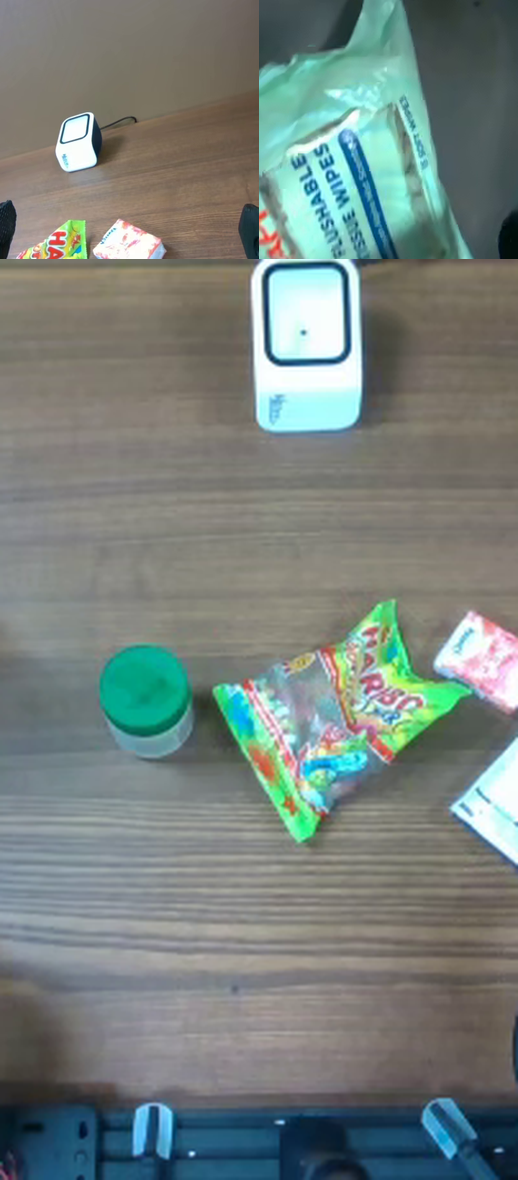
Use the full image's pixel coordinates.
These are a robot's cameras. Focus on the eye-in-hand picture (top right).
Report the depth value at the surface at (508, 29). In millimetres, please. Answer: 128 millimetres
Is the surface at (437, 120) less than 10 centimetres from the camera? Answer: no
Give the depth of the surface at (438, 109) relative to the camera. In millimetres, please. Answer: 134 millimetres
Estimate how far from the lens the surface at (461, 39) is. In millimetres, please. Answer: 129 millimetres
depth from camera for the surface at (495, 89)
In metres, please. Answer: 0.135 metres
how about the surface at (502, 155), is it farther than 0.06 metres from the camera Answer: yes
